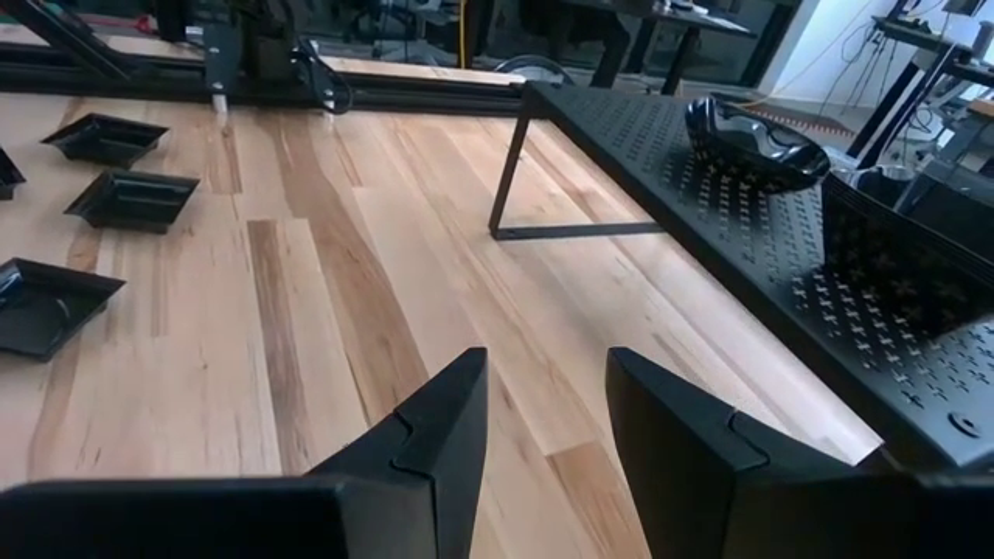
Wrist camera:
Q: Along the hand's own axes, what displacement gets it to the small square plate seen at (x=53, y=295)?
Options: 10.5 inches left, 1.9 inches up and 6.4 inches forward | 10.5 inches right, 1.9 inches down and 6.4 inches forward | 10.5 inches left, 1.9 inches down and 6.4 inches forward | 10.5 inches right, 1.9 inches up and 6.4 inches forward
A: 10.5 inches left, 1.9 inches down and 6.4 inches forward
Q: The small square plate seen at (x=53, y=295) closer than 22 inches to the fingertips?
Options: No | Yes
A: Yes
